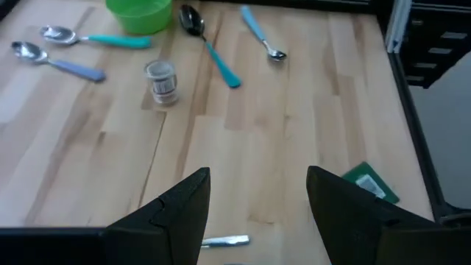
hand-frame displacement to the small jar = left by 11.7 centimeters; up by 2.9 centimeters; forward by 23.7 centimeters
